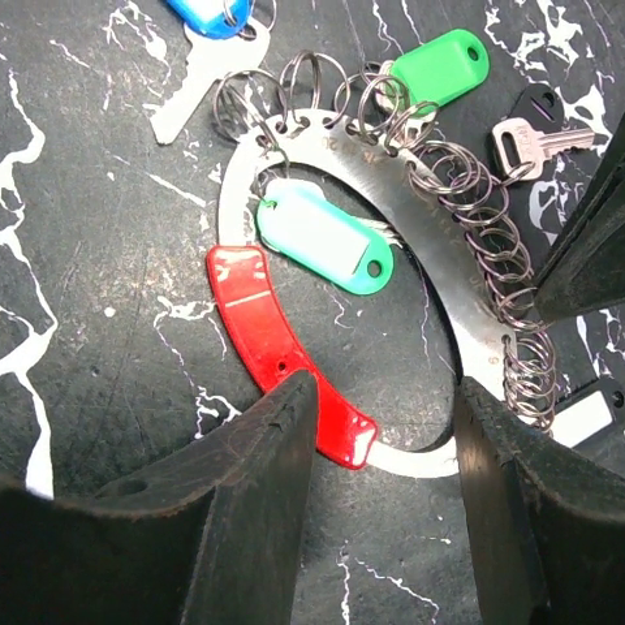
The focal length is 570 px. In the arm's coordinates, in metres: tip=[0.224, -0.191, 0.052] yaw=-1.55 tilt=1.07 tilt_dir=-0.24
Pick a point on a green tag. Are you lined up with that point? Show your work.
Green tag: at (307, 228)
Where the gripper would land, going straight down: (335, 386)
Offset right in the image ≈ -0.012 m
Offset up in the image ≈ 0.050 m
Image right, in the arm's axes = (cos(yaw), sin(yaw)) = (cos(-1.55), sin(-1.55)) = (0.021, -1.000)
Image up, in the arm's axes = (-sin(yaw), cos(yaw)) = (1.000, 0.021)
Move = offset right × image right + offset up × image up = -0.012 × (0.021, -1.000) + 0.050 × (1.000, 0.021) = (0.050, 0.013) m
Target = tip + move = (0.224, -0.191) + (0.050, 0.013) = (0.274, -0.178) m
Length of the move = √(0.050² + 0.013²) = 0.052 m
Lined up (within 0.02 m)? 0.052 ≥ 0.02, so no
